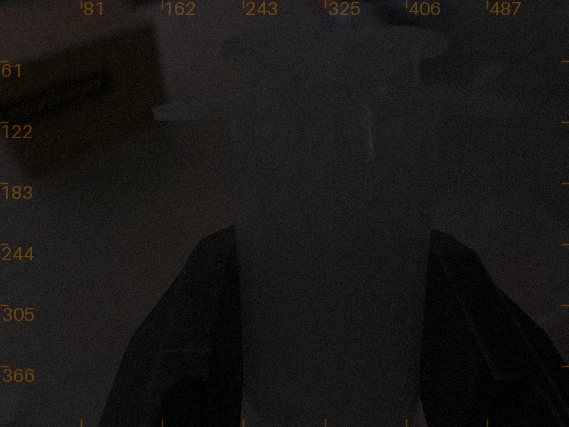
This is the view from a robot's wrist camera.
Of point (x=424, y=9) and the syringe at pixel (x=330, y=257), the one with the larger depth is point (x=424, y=9).
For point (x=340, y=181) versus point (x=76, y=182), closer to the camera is point (x=340, y=181).
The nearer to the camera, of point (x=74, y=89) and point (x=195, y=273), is point (x=195, y=273).
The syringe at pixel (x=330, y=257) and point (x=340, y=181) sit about 1.3 cm from each other.
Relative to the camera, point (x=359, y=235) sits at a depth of 7.2 cm.
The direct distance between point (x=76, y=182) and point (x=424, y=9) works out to 36.7 cm.
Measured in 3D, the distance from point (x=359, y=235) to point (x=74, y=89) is 30.3 cm.
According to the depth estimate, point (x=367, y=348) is 7.5 cm from the camera.
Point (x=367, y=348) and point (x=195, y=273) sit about 3.2 cm from each other.
